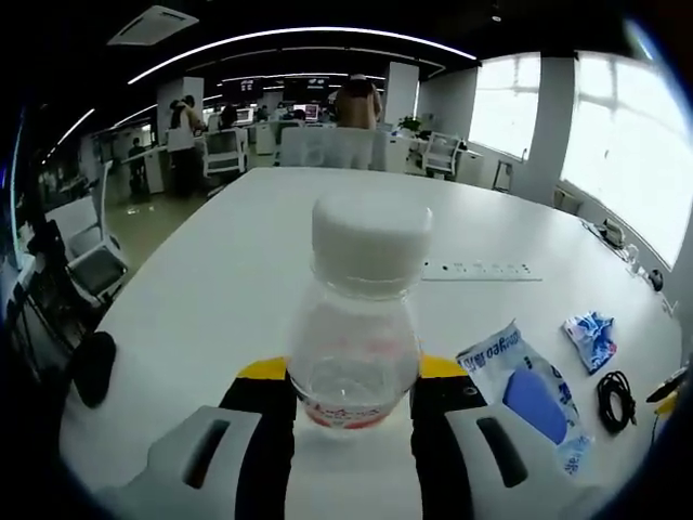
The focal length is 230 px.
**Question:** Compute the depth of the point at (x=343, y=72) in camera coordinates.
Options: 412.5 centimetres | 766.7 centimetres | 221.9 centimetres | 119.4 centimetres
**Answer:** 412.5 centimetres

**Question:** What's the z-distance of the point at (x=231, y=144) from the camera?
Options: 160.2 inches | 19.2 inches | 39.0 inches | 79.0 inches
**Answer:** 79.0 inches

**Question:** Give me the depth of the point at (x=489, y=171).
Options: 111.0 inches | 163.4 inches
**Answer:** 111.0 inches

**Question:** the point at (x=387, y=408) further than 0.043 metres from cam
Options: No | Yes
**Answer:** Yes

